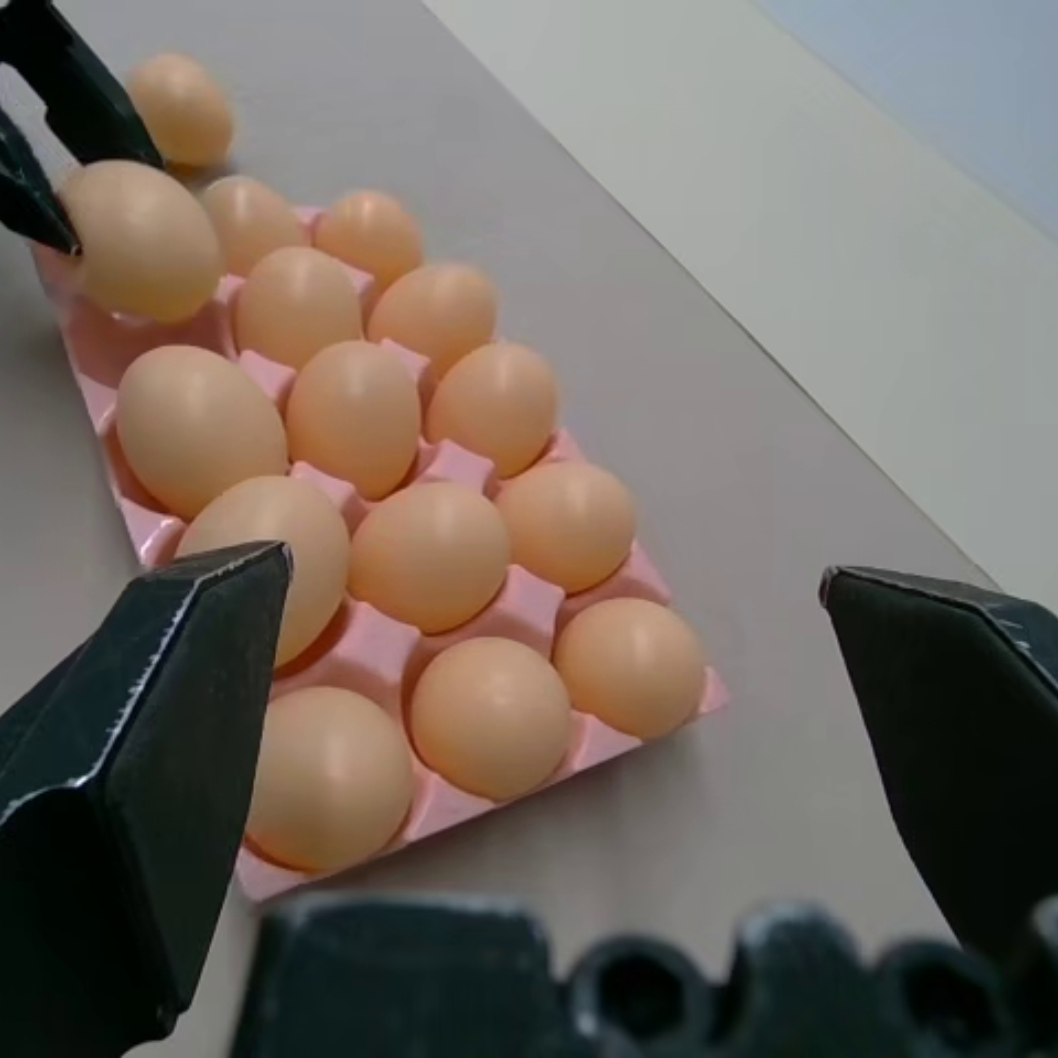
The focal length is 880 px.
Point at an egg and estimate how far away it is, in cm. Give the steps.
Pixel: (433, 545)
Opposite edges: (364, 519), (499, 586)
Size in the image = √((499 − 364)² + (586 − 519)²) = 151 px
Actual size ≈ 3.9 cm
Distance = focal length × actual size / size in the image = 880 × 3.9 / 151 = 22.7 cm
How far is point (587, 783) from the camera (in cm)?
24.1
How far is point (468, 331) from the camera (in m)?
0.297
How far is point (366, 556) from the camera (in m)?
0.224
